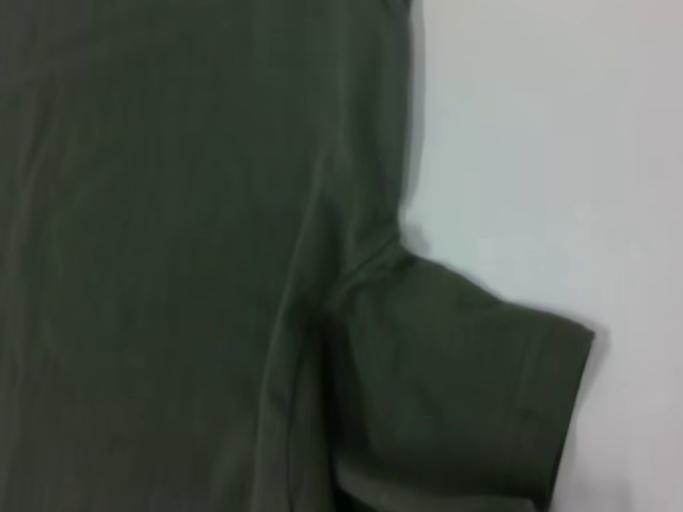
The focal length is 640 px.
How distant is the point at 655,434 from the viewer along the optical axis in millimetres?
243

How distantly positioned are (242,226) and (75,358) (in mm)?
114

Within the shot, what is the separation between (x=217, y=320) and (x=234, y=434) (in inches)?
2.21

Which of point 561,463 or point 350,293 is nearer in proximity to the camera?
point 561,463

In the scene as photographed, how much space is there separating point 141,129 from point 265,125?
0.088 meters

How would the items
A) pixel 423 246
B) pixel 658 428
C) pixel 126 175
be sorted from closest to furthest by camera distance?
1. pixel 658 428
2. pixel 423 246
3. pixel 126 175

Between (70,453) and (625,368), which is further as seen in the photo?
(70,453)

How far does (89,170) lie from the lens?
1.295ft

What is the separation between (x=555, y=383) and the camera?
0.259m

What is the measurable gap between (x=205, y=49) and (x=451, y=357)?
24.2 cm

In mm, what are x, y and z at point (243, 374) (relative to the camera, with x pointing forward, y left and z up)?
(301, 49, -55)

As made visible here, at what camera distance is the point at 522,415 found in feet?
0.853

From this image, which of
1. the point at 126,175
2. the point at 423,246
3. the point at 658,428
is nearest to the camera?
the point at 658,428

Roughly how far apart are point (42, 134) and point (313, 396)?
0.270 metres

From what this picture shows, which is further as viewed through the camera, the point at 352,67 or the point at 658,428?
the point at 352,67

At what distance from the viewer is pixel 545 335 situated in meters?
0.266

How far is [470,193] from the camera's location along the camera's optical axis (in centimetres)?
29.3

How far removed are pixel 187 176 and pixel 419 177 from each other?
5.31 inches

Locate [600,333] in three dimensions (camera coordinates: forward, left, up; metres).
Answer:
(0.258, -0.100, -0.030)

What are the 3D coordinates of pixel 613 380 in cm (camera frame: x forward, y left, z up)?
(25.2, -10.2, -4.8)

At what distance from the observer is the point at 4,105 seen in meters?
0.450

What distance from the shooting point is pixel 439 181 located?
0.302 metres

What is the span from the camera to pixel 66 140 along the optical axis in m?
0.413
